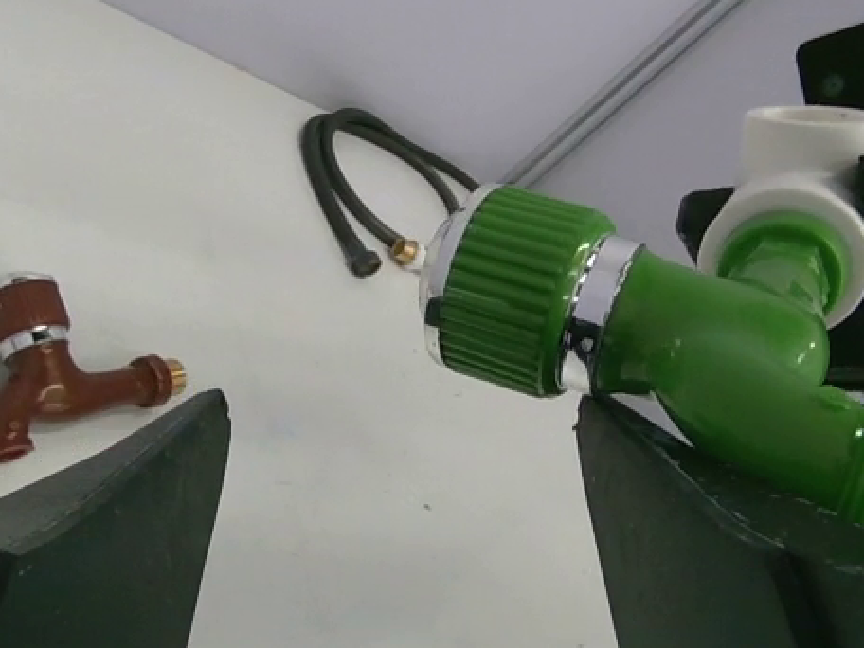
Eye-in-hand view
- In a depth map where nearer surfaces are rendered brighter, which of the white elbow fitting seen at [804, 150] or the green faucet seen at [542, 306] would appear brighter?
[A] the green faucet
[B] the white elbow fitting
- A
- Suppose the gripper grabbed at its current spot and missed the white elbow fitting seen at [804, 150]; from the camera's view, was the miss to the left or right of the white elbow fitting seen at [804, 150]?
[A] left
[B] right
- A
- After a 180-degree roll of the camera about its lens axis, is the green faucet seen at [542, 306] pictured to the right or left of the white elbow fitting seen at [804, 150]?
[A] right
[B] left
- A
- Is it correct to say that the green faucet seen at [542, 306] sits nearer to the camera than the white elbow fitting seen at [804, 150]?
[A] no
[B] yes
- B
